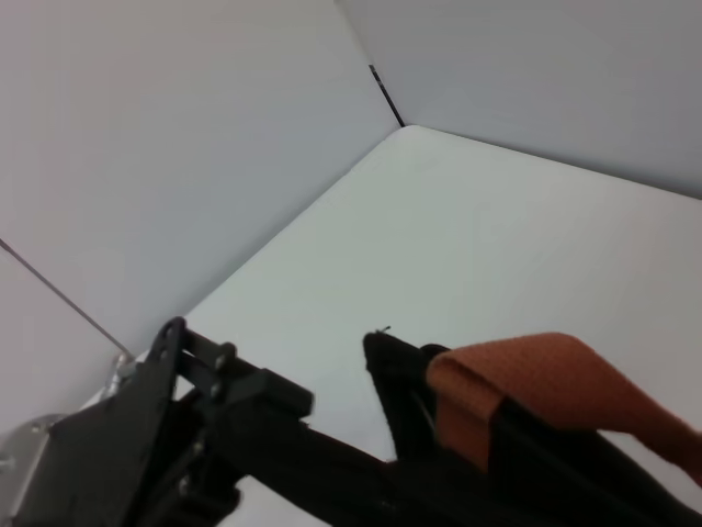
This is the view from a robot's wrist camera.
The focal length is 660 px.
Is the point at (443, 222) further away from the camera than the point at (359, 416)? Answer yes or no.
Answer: yes
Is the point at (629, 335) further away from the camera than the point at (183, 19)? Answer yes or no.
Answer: no
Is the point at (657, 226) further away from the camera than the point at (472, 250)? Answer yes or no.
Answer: no
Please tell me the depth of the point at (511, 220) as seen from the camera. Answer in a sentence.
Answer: That's 574 millimetres.
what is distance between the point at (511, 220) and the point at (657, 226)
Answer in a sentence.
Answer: I'd say 120 millimetres.
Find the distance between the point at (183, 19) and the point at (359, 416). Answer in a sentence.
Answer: My estimate is 408 millimetres.
